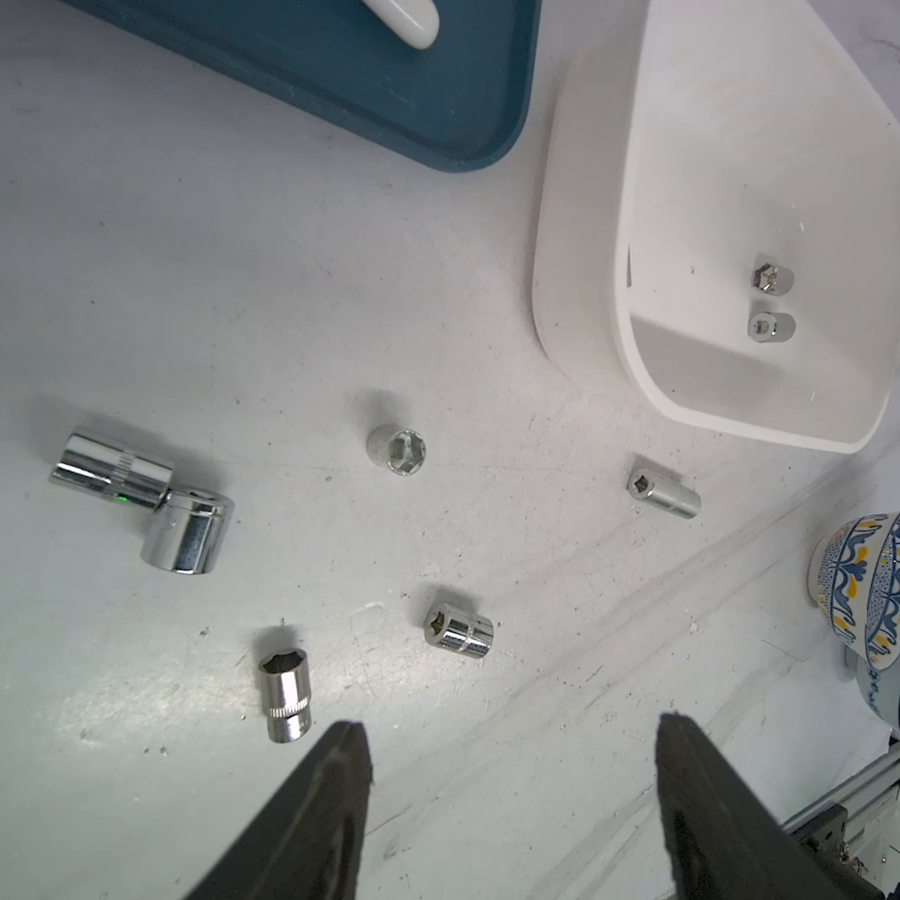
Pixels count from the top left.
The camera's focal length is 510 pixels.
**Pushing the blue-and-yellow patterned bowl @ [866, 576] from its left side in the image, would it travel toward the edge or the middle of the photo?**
The edge.

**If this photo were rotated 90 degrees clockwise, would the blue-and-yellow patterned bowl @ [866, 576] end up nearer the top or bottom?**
Bottom.

